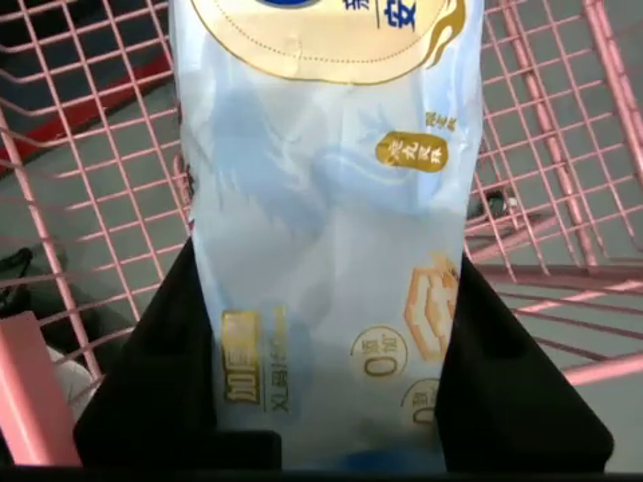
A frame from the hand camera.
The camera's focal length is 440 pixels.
**what depth is pixel column 640, row 407 at**
91.7 cm

**Report the depth difference of pixel column 77, row 186 with respect to pixel column 52, row 421.**
68.8 cm

**Answer this for the image: pixel column 142, row 68 closer to the camera than pixel column 623, row 445?**
Yes

